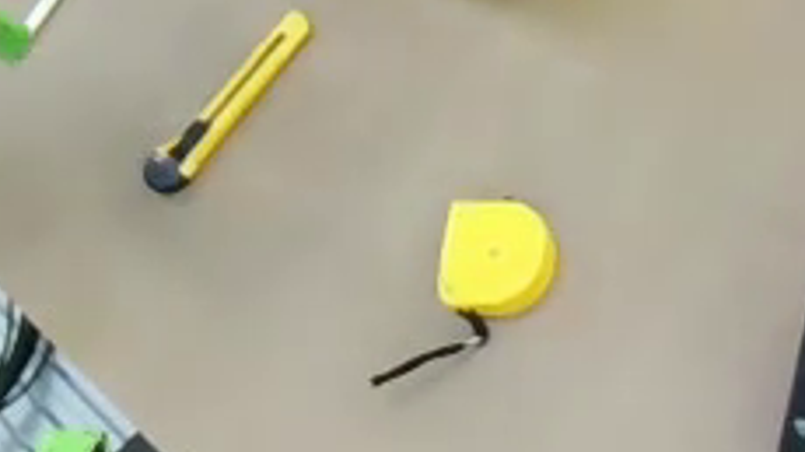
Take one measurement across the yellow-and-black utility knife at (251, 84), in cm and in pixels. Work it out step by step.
True span ≈ 14.4 cm
Edges: (154, 188), (311, 22)
Apparent span = √((311 - 154)² + (188 - 22)²) = 228 px
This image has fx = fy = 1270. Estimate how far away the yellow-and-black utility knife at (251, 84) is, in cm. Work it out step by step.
Distance = focal length × true span / apparent span = 1270 × 14.4 / 228 = 80.2 cm
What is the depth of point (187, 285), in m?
0.74
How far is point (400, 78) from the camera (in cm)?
75.8
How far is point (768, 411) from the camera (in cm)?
56.6
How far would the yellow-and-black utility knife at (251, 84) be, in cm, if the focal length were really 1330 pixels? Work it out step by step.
Distance = focal length × true span / apparent span = 1330 × 14.4 / 228 = 84.0 cm
